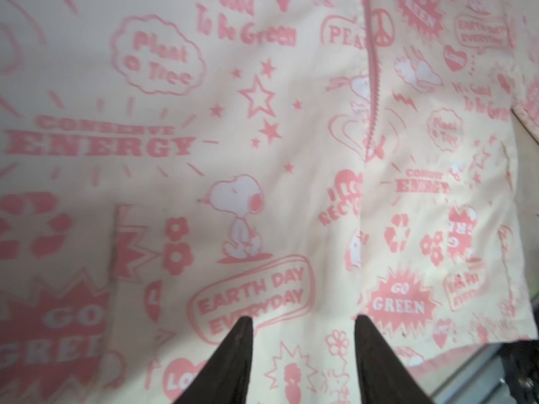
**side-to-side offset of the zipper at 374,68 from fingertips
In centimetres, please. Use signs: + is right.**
+5.7

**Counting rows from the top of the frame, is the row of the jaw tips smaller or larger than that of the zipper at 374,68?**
larger

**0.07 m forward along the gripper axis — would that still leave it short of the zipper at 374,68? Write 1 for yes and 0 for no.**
1

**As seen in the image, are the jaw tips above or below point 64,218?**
below

